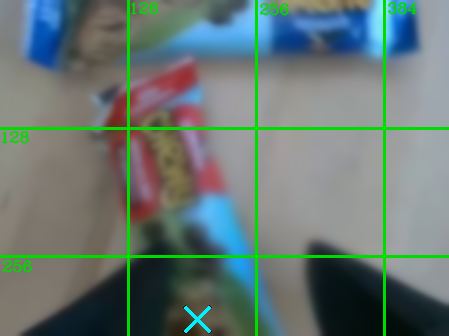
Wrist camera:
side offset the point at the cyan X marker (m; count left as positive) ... 0.012
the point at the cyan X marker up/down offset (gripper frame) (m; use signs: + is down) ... 0.018
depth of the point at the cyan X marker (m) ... 0.110
